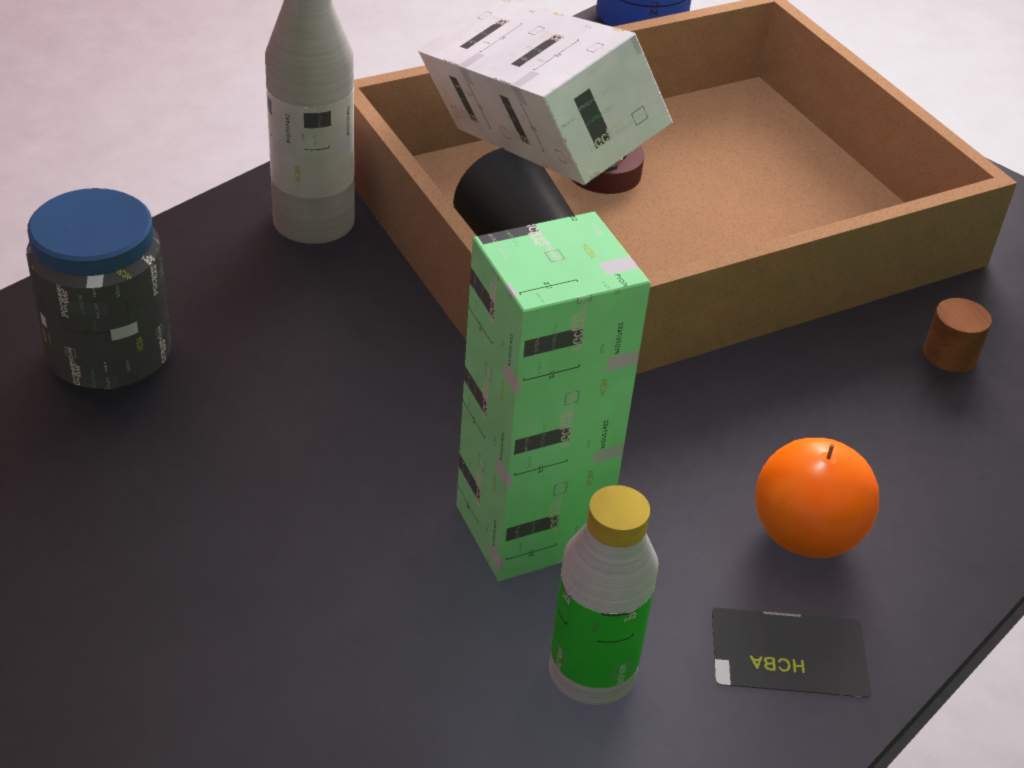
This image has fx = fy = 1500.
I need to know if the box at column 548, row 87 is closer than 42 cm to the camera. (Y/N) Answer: N
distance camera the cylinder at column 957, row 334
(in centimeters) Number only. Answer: 101.3
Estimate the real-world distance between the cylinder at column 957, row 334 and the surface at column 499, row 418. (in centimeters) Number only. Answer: 37.7
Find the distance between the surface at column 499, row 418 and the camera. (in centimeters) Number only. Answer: 80.0
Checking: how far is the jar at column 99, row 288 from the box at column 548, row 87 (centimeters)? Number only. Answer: 30.2
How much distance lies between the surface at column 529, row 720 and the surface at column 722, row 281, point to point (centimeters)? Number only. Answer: 33.8
